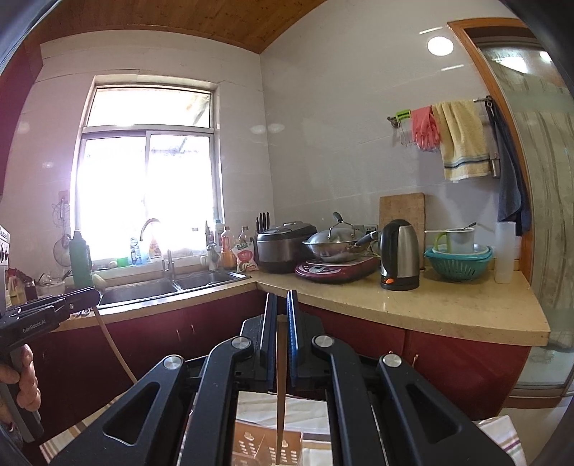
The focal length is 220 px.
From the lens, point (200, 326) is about 33.7 inches away.
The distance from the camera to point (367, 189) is 44.3 inches.
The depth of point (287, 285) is 36.2 inches.
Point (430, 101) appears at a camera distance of 28.2 inches.
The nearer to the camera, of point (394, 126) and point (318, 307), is point (318, 307).
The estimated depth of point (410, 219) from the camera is 35.9 inches.
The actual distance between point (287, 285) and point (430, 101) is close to 45.2 inches.
